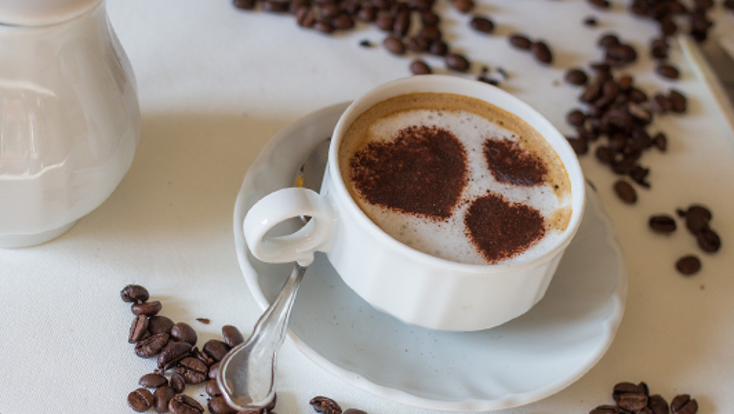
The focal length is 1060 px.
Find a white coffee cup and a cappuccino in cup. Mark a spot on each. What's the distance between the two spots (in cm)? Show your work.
White coffee cup: at (400, 262), depth ≈ 35.8 cm
Cappuccino in cup: at (457, 178), depth ≈ 39.3 cm
Difference in the image plane ≈ 3.7 cm
Depth difference = 39.3 - 35.8 = 3.5 cm
Total distance = √(difference in the image plane² + depth difference²) = √(3.7² + 3.5²) = 5.1 cm
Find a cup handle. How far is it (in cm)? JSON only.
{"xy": [283, 213], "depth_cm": 35.8}
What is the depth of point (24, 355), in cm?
37.4
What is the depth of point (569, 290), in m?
0.41
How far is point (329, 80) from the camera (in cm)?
49.5
